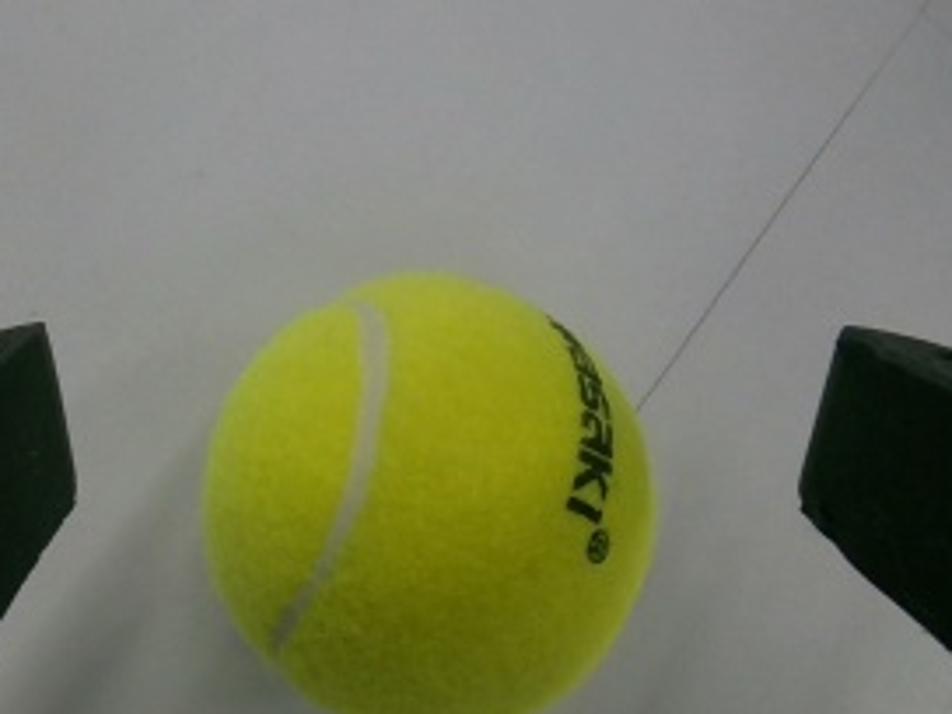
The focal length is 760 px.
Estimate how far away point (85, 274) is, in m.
0.14
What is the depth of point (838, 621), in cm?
16.1
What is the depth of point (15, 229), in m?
0.14
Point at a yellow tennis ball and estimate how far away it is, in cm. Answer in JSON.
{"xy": [432, 505], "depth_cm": 8.3}
